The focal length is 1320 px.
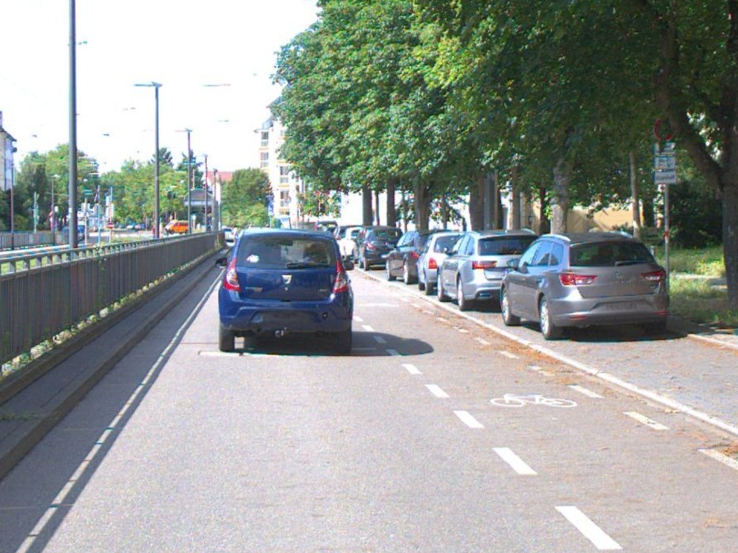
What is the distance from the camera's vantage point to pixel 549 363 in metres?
15.7

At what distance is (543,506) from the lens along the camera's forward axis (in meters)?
7.56

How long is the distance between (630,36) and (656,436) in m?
12.0

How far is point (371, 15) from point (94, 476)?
35292 millimetres

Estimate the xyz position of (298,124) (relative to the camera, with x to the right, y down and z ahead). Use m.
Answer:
(-4.12, -8.45, 76.76)

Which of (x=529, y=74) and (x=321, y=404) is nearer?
(x=321, y=404)

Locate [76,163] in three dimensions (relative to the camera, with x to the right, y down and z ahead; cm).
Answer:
(-377, -139, 1698)

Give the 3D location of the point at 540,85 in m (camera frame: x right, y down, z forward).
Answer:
(3.00, -3.17, 23.05)

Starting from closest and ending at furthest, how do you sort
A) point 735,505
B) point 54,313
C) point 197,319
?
point 735,505 → point 54,313 → point 197,319

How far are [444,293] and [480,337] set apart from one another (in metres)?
8.73

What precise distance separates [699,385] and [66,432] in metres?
6.42

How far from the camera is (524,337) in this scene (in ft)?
63.4

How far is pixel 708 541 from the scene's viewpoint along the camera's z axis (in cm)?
677

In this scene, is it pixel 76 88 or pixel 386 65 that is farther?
pixel 386 65

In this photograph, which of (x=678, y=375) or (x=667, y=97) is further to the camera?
(x=667, y=97)

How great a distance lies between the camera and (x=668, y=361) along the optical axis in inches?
607

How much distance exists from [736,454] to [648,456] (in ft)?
2.12

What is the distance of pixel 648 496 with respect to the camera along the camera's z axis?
7.93m

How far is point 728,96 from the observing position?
22.8 meters

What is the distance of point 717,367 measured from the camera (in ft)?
48.1

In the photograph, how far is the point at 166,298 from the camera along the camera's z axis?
25506 mm

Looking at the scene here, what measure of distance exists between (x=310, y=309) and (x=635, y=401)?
15.8ft

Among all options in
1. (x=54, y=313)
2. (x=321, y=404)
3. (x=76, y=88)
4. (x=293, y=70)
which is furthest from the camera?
(x=293, y=70)
